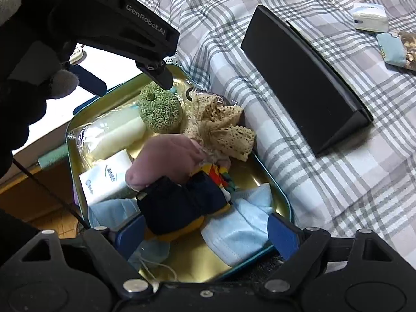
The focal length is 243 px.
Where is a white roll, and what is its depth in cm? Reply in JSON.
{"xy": [117, 135], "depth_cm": 29.4}
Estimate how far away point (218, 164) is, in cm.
24.9
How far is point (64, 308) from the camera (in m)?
0.04
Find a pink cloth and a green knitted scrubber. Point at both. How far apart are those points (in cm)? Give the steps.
Pink cloth: pixel (165, 158), depth ≈ 23.7 cm
Green knitted scrubber: pixel (161, 111), depth ≈ 27.2 cm
Difference in the image plane ≈ 5.5 cm
Depth difference = 27.2 - 23.7 = 3.5 cm
Distance = √(difference in the image plane² + depth difference²) = √(5.5² + 3.5²) = 6.5 cm
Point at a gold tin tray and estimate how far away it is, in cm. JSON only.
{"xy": [263, 171], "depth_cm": 24.4}
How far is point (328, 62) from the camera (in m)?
0.19
